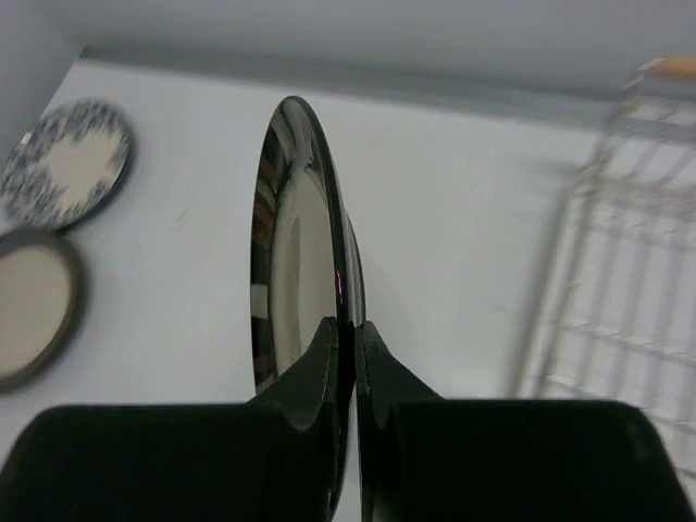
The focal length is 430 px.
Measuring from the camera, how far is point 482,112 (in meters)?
0.514

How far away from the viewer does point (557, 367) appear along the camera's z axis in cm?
39.1

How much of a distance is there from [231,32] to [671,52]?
545 millimetres

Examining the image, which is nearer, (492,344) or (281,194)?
(281,194)

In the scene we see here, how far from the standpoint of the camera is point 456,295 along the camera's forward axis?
443mm

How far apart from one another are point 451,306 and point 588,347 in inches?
5.13

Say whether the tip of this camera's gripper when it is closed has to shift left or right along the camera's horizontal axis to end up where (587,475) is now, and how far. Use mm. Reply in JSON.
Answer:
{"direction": "right", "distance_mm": 20}

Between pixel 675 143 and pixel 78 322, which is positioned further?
pixel 78 322

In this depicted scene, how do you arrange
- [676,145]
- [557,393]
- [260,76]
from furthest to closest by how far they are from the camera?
[260,76]
[676,145]
[557,393]

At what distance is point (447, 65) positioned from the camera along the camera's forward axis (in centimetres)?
53.9

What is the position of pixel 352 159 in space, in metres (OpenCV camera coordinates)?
(-0.004, -0.132, 0.530)

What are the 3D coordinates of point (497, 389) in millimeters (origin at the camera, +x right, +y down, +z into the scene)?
(134, 117, 404)

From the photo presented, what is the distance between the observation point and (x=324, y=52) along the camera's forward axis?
0.586 m

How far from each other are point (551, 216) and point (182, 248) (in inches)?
17.19

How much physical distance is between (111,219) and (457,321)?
47.8cm

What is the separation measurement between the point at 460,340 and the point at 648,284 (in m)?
0.181

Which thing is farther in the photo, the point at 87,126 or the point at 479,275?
the point at 87,126

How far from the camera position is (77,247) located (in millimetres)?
575

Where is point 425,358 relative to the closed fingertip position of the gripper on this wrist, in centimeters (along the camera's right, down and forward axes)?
(7.3, 7.1, 28.0)

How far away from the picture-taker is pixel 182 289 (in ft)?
1.701

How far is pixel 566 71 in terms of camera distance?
491 mm

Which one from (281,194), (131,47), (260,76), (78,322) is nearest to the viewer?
(281,194)

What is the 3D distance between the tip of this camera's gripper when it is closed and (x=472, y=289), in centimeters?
31.7

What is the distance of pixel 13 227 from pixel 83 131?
17.4cm

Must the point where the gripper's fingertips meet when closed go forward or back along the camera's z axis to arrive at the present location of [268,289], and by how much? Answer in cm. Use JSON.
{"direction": "forward", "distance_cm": 13.4}

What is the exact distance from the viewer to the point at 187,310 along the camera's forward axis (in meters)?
0.507

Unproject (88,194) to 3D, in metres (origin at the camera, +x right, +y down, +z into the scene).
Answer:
(-0.378, -0.102, 0.599)
